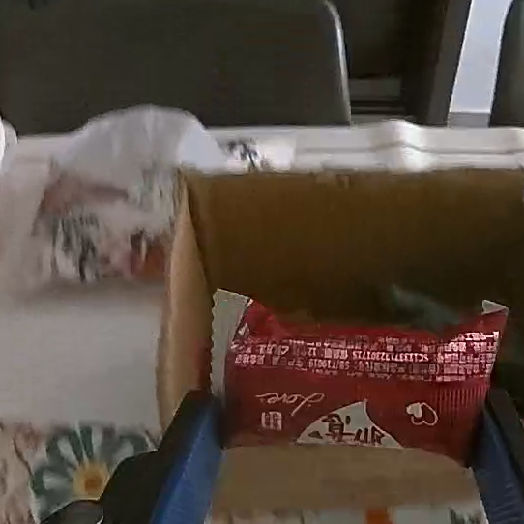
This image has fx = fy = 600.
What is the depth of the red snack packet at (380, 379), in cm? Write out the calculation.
Physical size: about 5.2 cm
Endpoints: (214, 370), (488, 386)
Apparent size = sqrt((488 - 214)^2 + (386 - 370)^2) = 274 px
Distance = focal length * physical size / apparent size = 600 * 5.2 / 274 = 11.4 cm
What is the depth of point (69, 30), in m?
0.497
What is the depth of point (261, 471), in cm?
24.9
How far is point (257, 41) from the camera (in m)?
0.522
